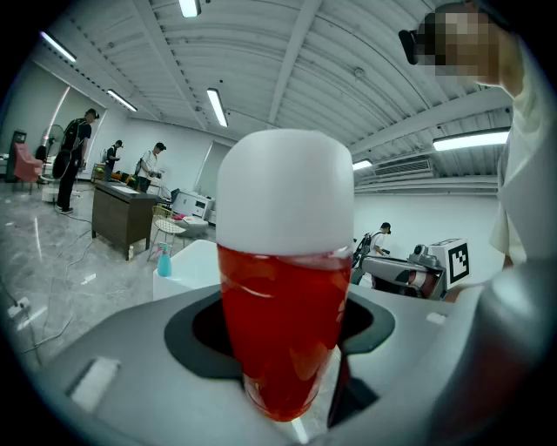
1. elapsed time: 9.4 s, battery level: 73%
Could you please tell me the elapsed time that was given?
9.4 s
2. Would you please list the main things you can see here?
Red-filled container, people, desk, chairs, blue bottle, ceiling lights
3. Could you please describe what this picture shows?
A wide-angle view of a bright indoor workspace shows a clear container of red liquid with a white top close to the camera, with several people, a desk and equipment in the background.
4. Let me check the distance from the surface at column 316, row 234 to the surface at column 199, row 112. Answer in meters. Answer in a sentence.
Between the surface at column 316, row 234 and the surface at column 199, row 112, the distance is 3.833 m.
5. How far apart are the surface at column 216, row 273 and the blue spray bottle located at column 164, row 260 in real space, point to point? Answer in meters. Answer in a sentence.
The Euclidean distance from the surface at column 216, row 273 to the blue spray bottle located at column 164, row 260 measures 0.322 m.
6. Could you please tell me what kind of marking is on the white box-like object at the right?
A black-and-white square marker pattern
